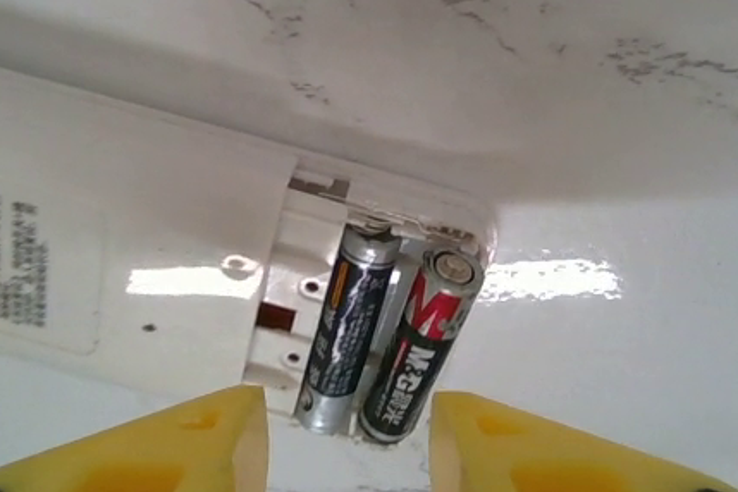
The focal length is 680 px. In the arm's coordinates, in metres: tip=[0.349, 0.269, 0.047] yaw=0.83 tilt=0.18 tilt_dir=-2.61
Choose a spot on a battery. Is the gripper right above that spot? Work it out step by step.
Battery: at (446, 284)
Where the gripper would land: (372, 328)
Gap right in the picture ≈ 0.012 m
Gap up in the picture ≈ 0.011 m
Picture right, in the arm's axes = (cos(yaw), sin(yaw)) = (cos(0.83), sin(0.83)) = (0.675, 0.738)
Picture up, in the arm's axes = (-sin(yaw), cos(yaw)) = (-0.738, 0.675)
Move = gap right × picture right + gap up × picture up = 0.012 × (0.675, 0.738) + 0.011 × (-0.738, 0.675) = (0.000, 0.016) m
New position = tip + move = (0.349, 0.269) + (0.000, 0.016) = (0.349, 0.285) m
Length of the move = √(0.000² + 0.016²) = 0.016 m
Lined up (within 0.02 m)? 0.016 < 0.02, so yes
